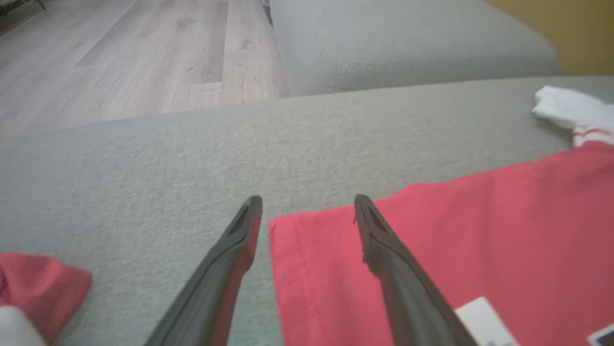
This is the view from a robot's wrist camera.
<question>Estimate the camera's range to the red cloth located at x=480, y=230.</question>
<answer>About 0.143 meters</answer>
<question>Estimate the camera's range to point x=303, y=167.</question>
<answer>About 0.185 meters</answer>
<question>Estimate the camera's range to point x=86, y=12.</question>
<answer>About 1.572 meters</answer>
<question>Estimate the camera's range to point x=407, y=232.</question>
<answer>About 0.142 meters</answer>
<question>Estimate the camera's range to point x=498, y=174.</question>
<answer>About 0.174 meters</answer>
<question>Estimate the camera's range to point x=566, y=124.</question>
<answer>About 0.212 meters</answer>
